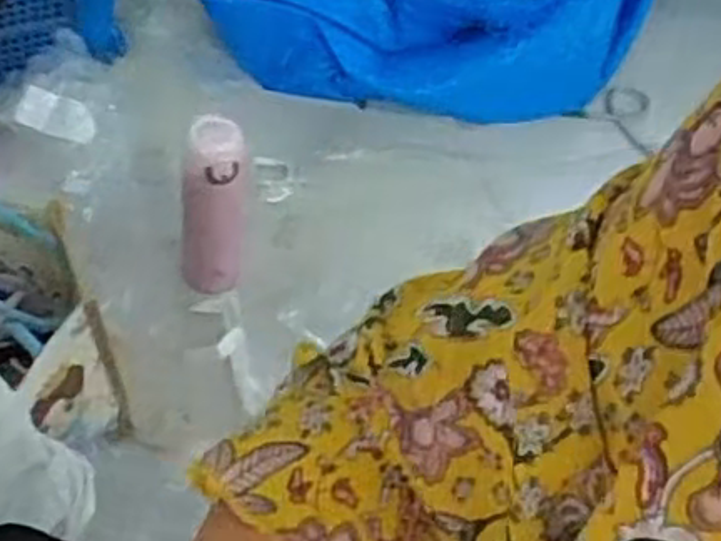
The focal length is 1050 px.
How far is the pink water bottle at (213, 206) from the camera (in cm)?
108.0
